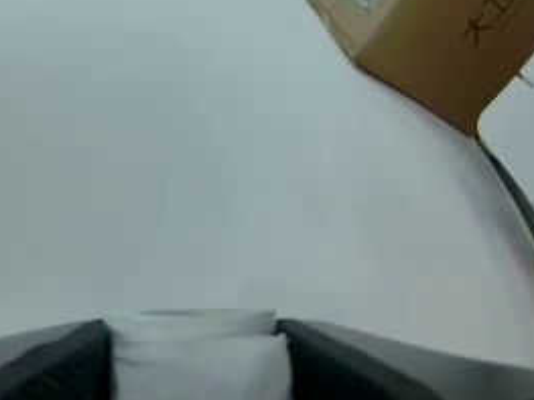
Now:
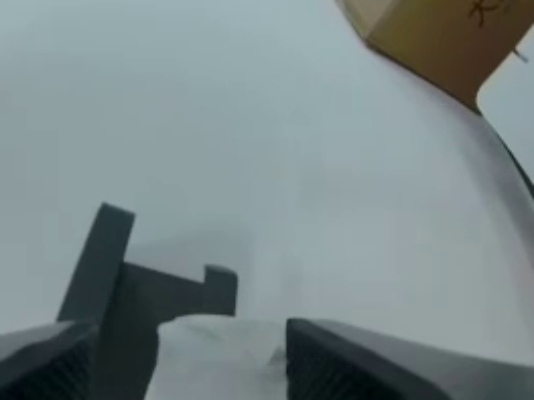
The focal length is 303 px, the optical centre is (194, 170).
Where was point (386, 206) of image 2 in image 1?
[398, 264]
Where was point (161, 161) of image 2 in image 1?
[125, 239]
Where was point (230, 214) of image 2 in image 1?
[219, 309]
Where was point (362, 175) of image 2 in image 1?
[370, 229]
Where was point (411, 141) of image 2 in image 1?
[413, 176]
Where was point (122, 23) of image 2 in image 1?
[82, 43]
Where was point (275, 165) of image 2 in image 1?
[272, 230]
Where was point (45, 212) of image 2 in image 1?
out of view
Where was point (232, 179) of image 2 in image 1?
[220, 257]
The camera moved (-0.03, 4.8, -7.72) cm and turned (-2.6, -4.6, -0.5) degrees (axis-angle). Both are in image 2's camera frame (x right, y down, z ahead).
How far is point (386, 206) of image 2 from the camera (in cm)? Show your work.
In image 1: (398, 264)
Lens distortion: too large to triangulate
Depth ≈ 35.9 cm
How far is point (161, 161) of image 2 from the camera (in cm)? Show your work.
In image 1: (125, 239)
Lens distortion: small
Without the rotation = (125, 239) rotated by (2.6, 4.6, 0.5) degrees = (150, 223)
Parallax in y = 223 - 161 = 62 px
Pixels from centre = 223 - 170 = 53 px
Depth = (focal length × move down - pixels from centre × move ahead) / parallax = (303 × 4.8 - 53 × (-7.72)) / 62 = (1454.4 - (-409.16)) / 62 = 1863.56 / 62 = 30.1 cm
